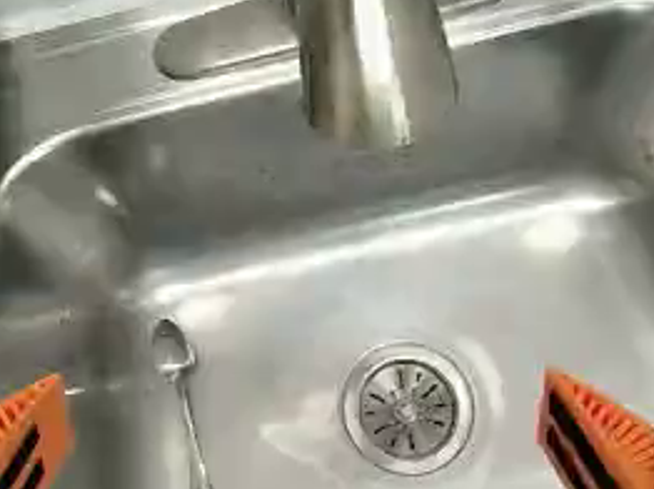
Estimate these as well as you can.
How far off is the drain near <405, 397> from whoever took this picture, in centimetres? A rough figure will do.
It's roughly 53 centimetres from the lens.

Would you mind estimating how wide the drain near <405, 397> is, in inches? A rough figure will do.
4 inches, roughly.

